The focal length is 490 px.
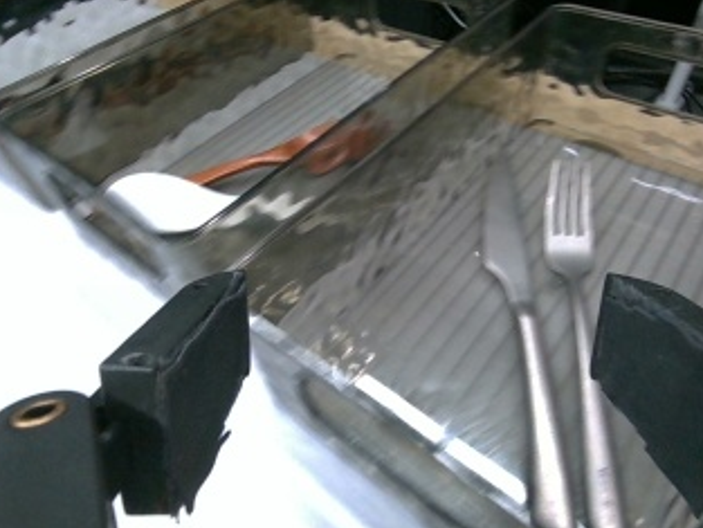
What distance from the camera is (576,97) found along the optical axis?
0.294m

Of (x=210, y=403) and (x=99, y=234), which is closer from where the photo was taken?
(x=210, y=403)

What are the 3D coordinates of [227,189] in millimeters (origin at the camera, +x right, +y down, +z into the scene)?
(-76, -46, 304)

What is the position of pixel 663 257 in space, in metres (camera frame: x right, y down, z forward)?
(0.157, -0.003, 0.238)

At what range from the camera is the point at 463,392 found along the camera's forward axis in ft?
0.674

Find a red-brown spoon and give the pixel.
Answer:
[284, 151]

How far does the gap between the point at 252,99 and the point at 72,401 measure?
1.137ft

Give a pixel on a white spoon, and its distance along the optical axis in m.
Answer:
(162, 201), 0.281 m

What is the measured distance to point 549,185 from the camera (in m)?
0.277

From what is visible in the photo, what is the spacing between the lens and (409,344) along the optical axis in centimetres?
22.3

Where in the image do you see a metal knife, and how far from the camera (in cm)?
[508,264], 24.3 cm

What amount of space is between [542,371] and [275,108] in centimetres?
26.7

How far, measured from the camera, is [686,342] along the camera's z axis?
0.072 metres

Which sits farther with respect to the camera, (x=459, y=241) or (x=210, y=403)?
(x=459, y=241)

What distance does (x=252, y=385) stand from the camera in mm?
217

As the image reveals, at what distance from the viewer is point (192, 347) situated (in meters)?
0.070

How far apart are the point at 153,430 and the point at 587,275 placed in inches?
8.82

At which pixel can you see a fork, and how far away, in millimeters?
[569,234], 248 millimeters

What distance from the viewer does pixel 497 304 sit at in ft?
0.760

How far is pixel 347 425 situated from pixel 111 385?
10.1 cm

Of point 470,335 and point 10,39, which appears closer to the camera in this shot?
point 470,335
